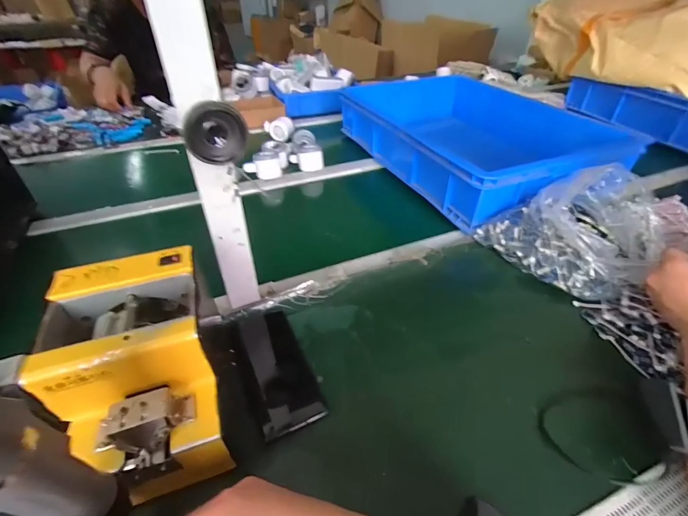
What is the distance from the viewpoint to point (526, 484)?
0.35m

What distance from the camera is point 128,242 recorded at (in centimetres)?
110.8

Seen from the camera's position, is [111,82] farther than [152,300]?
Yes

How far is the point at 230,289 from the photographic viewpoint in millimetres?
450

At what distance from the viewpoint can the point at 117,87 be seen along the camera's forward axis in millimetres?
1038

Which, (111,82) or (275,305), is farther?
(111,82)

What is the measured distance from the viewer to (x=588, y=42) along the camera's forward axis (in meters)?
1.00

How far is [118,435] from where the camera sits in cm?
27.0

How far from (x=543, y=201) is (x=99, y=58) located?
1.40m

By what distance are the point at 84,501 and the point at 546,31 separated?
1467mm

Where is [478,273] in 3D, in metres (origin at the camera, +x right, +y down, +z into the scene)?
(0.213, 0.025, 0.539)

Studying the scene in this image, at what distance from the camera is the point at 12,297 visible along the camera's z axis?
2.034 feet

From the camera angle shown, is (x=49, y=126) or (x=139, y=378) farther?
(x=49, y=126)

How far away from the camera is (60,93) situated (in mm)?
1512

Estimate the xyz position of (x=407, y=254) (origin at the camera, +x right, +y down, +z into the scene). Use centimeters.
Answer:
(10.6, -0.6, 56.3)

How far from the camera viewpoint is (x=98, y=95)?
99.9cm

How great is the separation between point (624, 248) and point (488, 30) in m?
1.93

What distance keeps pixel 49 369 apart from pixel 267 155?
603mm

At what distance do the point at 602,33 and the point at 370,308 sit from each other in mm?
1091

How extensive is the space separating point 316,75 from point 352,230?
516mm

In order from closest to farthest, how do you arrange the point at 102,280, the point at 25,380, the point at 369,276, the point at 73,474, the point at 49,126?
the point at 73,474 < the point at 25,380 < the point at 102,280 < the point at 369,276 < the point at 49,126

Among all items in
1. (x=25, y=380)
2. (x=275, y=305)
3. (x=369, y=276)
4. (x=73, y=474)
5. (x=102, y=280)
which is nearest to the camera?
(x=73, y=474)

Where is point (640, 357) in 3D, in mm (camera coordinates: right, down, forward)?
(372, 125, 427)
